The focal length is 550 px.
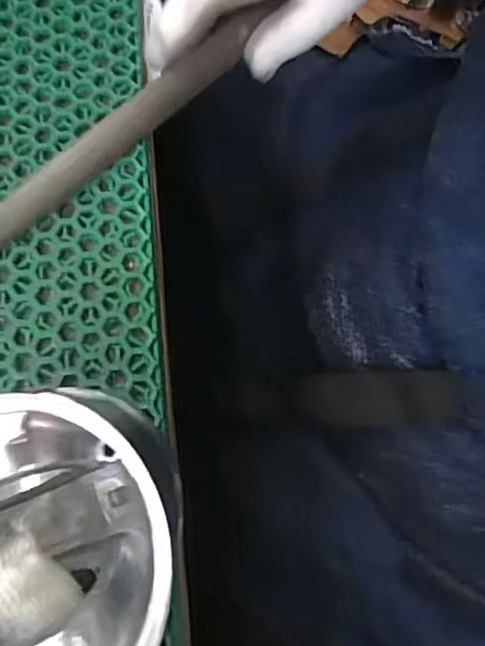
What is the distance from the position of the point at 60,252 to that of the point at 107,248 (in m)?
0.02

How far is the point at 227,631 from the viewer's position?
1.428ft

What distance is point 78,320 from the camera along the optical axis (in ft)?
0.84

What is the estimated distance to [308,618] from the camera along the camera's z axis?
0.42 m

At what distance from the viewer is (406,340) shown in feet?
1.05

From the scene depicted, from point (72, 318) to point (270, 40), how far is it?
0.17 metres

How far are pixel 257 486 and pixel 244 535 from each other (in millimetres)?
36

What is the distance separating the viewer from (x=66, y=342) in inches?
10.06

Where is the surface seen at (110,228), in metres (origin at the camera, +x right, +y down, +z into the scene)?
(-0.066, -0.049, 0.262)

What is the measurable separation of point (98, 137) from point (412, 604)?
344 mm

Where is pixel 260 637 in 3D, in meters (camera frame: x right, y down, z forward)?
(0.008, 0.205, 0.428)

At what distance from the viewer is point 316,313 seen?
391 millimetres

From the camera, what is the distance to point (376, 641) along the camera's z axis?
1.313 feet

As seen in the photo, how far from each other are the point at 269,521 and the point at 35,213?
1.013 feet

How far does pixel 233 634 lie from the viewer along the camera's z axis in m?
0.43

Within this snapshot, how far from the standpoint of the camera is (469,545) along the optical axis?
360 millimetres

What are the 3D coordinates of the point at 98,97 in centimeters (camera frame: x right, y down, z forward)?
(-7.7, -12.1, 26.8)

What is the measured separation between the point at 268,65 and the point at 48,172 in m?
0.13
